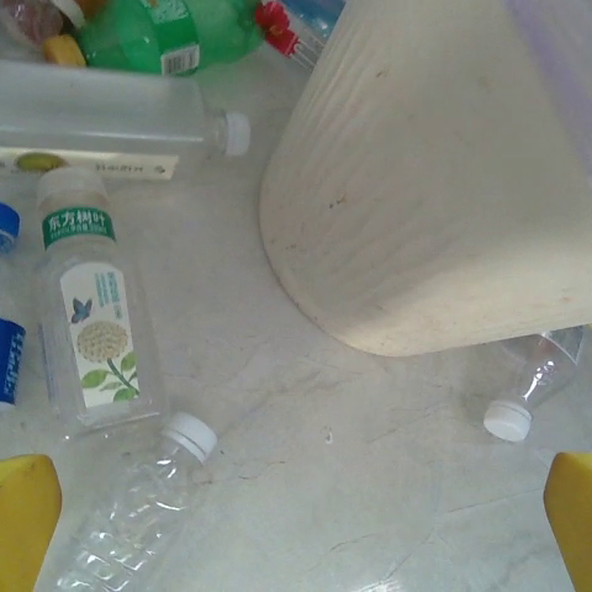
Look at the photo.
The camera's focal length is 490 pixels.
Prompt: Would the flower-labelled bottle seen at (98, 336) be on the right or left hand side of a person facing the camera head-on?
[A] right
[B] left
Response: A

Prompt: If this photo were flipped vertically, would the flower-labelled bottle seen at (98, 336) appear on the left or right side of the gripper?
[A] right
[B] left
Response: B

